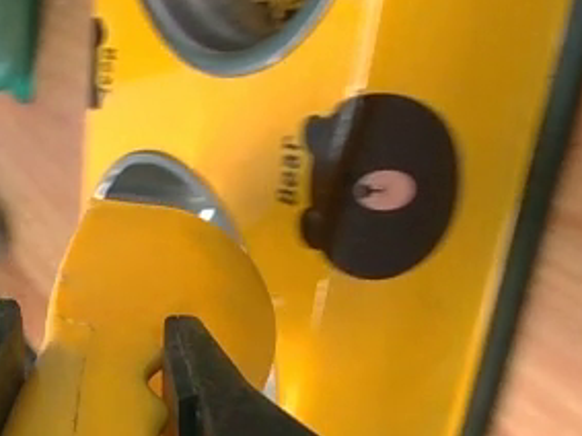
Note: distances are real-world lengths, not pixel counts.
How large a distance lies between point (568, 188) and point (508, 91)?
3.0 cm

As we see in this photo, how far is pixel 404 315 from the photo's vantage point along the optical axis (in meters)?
0.255

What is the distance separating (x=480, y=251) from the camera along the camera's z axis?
0.249m

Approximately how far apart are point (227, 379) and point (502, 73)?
145mm

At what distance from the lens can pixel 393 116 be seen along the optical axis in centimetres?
23.1

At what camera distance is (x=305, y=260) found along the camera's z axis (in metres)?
0.256

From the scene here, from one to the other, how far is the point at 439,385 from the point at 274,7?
0.413 feet

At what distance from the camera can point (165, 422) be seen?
0.109 m

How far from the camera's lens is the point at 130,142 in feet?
1.075

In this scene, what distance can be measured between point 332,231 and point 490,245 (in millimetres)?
42

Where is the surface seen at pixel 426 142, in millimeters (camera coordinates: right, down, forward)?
(33, -19, 235)

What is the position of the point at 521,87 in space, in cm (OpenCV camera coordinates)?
(5.5, -3.2, 23.2)

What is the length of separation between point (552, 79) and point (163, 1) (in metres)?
0.135

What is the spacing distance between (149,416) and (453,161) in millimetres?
147

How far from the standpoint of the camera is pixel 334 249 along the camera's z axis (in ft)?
0.813

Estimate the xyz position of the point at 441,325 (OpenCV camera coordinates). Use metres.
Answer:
(0.040, 0.030, 0.258)

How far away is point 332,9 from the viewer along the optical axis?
232 mm

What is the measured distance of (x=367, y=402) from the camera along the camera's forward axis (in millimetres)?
266
